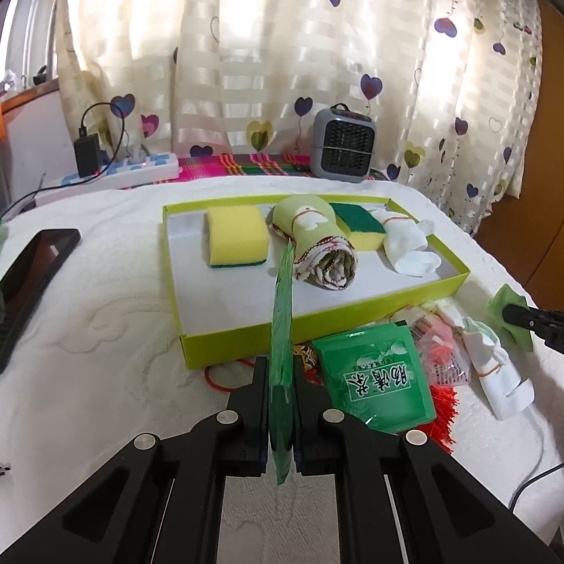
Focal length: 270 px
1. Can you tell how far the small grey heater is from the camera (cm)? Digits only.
38.6
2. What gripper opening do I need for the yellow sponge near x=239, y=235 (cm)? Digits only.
4.8
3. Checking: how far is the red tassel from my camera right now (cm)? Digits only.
15.7
